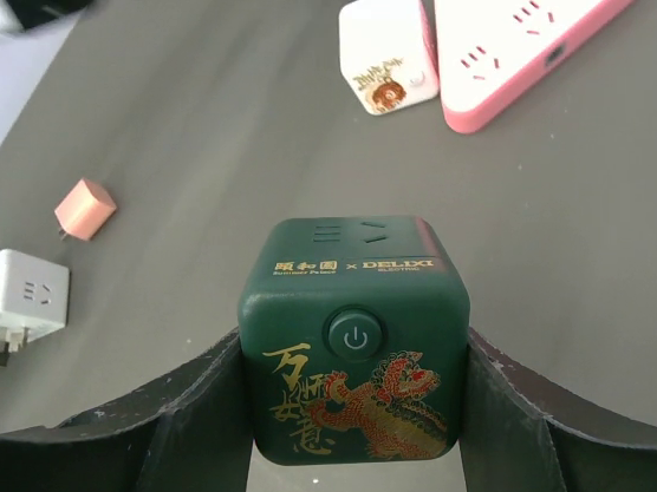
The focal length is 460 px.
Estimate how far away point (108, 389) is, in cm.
37.1
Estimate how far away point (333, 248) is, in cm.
12.5
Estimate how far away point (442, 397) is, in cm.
11.9
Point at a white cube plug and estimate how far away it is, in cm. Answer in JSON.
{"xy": [388, 57], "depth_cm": 30.0}
